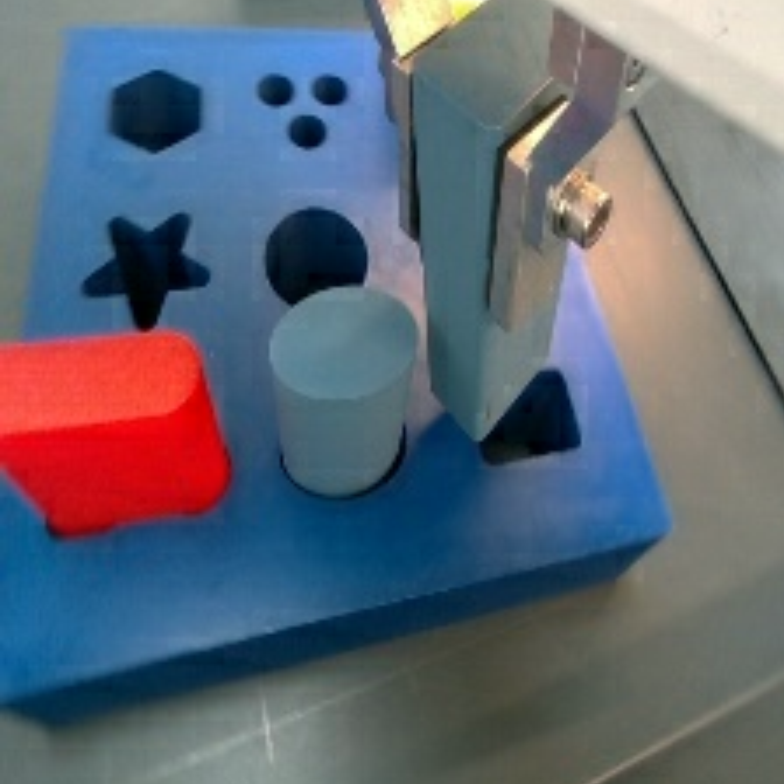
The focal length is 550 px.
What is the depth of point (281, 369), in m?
0.151
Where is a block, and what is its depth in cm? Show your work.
Location: (99, 432)
Endpoints: (102, 336), (120, 524)
Apparent size = √((120 - 102)² + (524 - 336)²) = 189 px
True size ≈ 5.1 cm
Distance = focal length × true size / apparent size = 550 × 5.1 / 189 = 14.8 cm
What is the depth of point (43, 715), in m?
0.172
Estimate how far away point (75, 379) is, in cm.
13.8
